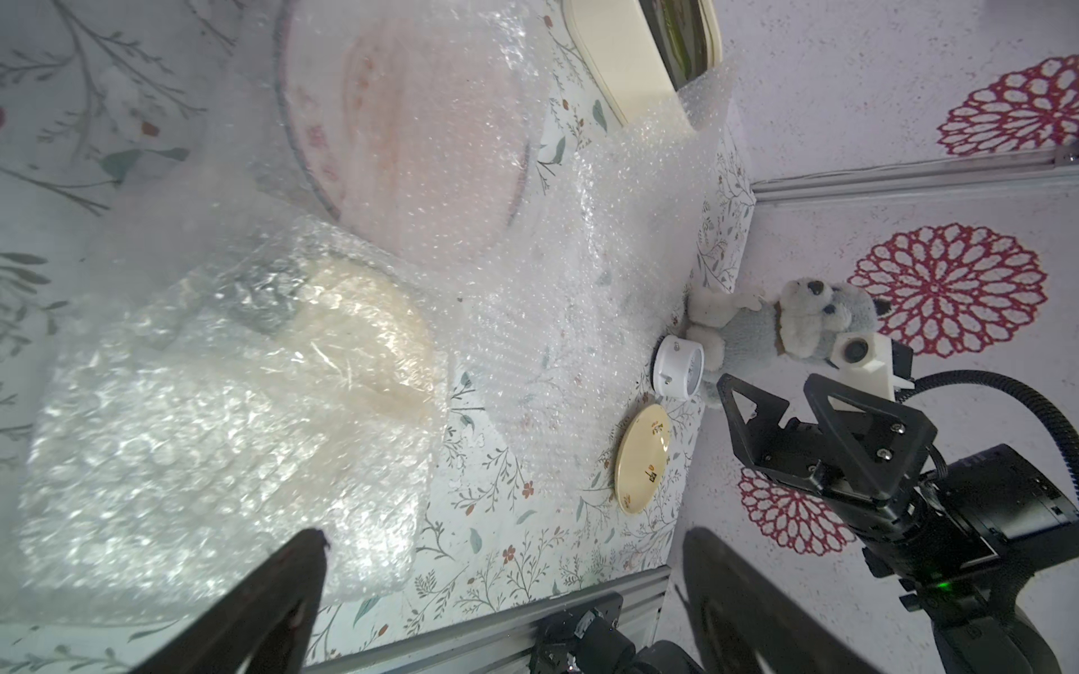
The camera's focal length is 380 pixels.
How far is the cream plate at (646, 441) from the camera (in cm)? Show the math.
Real size ≈ 15.4 cm
Opposite edges: (631, 514), (652, 404)
Size in the image = √((652 − 631)² + (514 − 404)²) = 112 px
Depth = focal length × real size ÷ size in the image = 380 × 15.4 ÷ 112 = 52.2 cm
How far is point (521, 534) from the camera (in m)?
0.39
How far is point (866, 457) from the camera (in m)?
0.25
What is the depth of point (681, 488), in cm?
73.8
